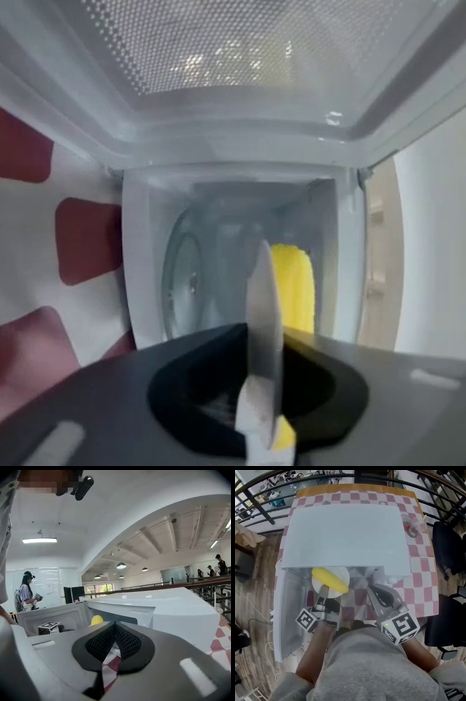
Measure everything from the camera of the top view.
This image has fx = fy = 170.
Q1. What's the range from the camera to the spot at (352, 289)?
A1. 144 mm.

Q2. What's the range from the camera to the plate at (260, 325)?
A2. 91 mm.

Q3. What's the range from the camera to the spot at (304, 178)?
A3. 154 mm.

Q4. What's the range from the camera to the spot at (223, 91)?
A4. 79 mm.

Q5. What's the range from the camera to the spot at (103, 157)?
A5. 113 mm.

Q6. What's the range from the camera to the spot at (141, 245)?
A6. 148 mm.

